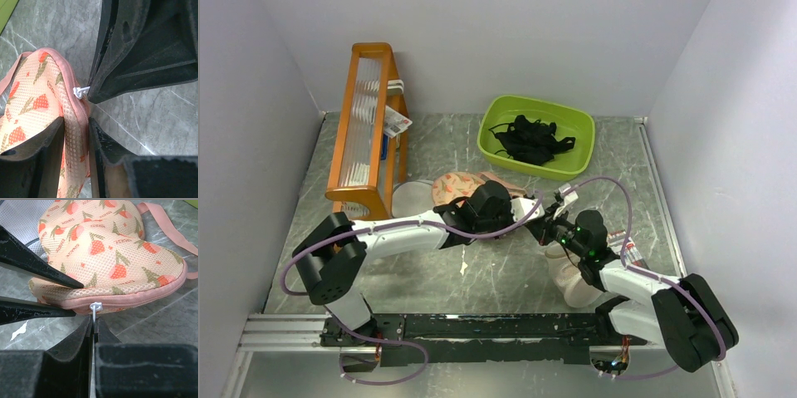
State whether the laundry bag at (33, 103) appears left or right of the gripper. Tell me briefly.
Relative to the gripper, the laundry bag at (33, 103) is on the left.
From this vantage point, how far off is the laundry bag at (33, 103)? (Unit: inches) Tell me briefly.
The range from the camera to the laundry bag at (33, 103) is 7.3 inches.
